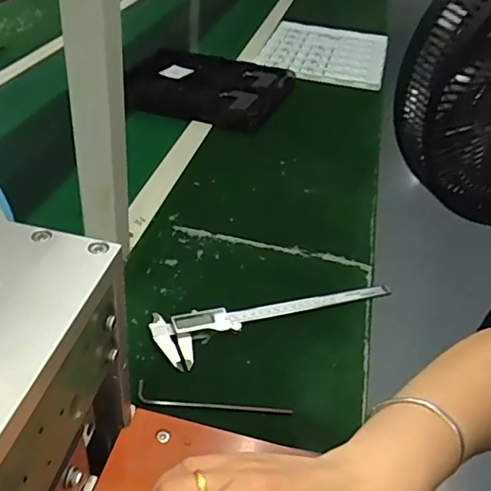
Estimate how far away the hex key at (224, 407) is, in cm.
48.1
